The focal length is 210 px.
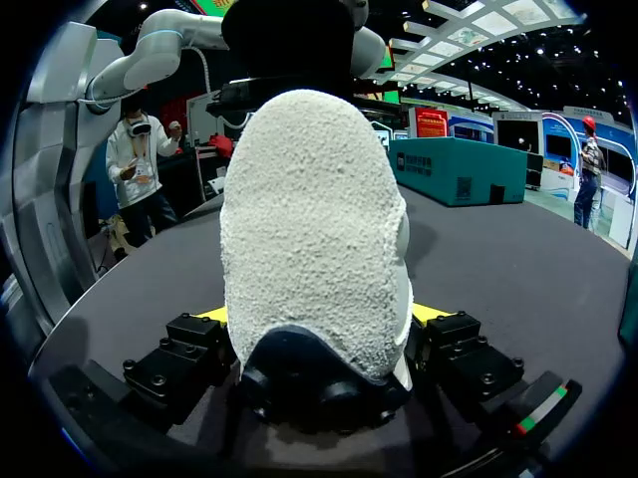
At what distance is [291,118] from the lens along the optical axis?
6.1 cm

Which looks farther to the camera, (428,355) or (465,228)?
(465,228)

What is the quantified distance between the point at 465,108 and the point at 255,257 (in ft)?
28.051

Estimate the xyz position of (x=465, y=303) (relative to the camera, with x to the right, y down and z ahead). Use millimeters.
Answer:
(116, 59, 135)

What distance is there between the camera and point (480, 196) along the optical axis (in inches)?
14.24

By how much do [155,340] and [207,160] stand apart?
221.3cm

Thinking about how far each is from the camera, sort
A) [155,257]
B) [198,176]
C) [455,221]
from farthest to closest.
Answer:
[198,176]
[455,221]
[155,257]

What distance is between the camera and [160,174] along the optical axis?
162.6 centimetres

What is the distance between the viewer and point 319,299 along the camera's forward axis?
0.183 ft

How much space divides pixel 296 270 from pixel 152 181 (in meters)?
1.534

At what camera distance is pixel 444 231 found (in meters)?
0.268

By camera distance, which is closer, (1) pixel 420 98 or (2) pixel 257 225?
(2) pixel 257 225

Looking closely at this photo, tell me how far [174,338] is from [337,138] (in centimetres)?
9.6

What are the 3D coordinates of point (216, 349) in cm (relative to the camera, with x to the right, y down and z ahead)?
(-4.2, 4.8, 6.8)

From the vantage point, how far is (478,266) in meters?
0.177

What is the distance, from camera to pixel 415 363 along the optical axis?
0.074 meters

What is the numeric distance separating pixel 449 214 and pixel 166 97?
19.618ft

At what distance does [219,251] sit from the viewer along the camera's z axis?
268 millimetres

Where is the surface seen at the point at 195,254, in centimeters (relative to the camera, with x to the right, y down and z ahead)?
(-17.7, 3.4, 26.0)

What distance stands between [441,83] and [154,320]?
828.0 cm

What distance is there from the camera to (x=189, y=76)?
10.710ft

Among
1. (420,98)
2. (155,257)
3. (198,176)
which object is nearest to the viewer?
(155,257)

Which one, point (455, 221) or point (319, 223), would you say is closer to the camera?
point (319, 223)
